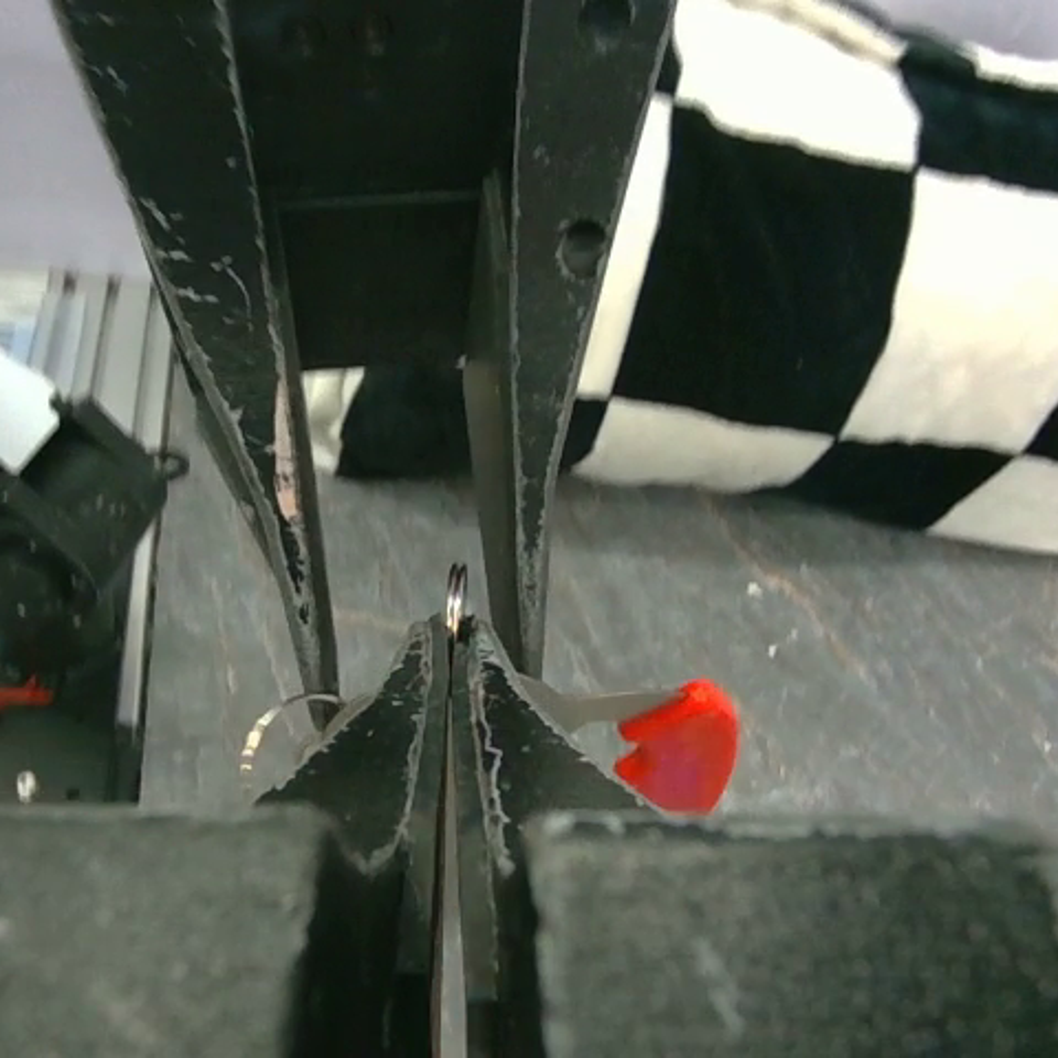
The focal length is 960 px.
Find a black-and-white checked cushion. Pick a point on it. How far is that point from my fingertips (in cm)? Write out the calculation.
Where the fingertips would meet: at (452, 639), depth ≈ 15.0 cm
Black-and-white checked cushion: at (951, 232), depth ≈ 52.1 cm
Ahead = object depth - fingertip depth = 52.1 - 15.0 = 37.1 cm
Right of the fingertips ≈ 27.1 cm
Down from the fingertips ≈ -18.2 cm
Total distance = √(ahead² + right² + down²) = √(37.1² + 27.1² + (-18.2)²) = 49.4 cm
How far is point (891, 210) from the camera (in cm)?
51.1
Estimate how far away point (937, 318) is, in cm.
53.8
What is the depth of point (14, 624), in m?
0.412
